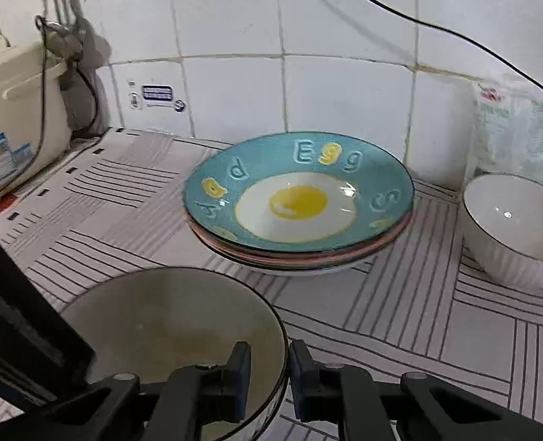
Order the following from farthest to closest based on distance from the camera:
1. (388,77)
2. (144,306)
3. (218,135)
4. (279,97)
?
(218,135)
(279,97)
(388,77)
(144,306)

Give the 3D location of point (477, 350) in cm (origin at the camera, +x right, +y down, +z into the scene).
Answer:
(14.7, 8.8, 22.2)

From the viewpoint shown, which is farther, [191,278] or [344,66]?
[344,66]

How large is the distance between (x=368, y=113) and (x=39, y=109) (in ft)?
1.55

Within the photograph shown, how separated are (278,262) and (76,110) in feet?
1.80

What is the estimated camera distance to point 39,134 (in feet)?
1.61

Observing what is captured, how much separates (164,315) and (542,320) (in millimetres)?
281

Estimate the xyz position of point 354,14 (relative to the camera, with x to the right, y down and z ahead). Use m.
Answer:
(0.086, -0.219, 0.342)

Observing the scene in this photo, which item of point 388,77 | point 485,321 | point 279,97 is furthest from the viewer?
point 279,97

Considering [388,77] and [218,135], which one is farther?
[218,135]

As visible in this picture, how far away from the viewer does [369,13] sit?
333mm

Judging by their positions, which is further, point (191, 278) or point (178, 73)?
point (178, 73)

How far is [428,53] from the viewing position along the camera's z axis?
0.33 metres

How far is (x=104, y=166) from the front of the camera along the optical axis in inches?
19.19

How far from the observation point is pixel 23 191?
47.0cm

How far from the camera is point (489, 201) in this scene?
0.29m

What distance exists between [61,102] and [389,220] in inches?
21.38

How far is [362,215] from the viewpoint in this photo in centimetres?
31.2

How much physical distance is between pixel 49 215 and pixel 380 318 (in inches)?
15.57

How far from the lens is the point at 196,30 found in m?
0.43

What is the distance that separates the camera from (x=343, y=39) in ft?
1.19

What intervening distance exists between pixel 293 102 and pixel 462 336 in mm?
324

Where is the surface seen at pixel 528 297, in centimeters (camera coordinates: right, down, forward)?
(21.8, 5.9, 25.5)
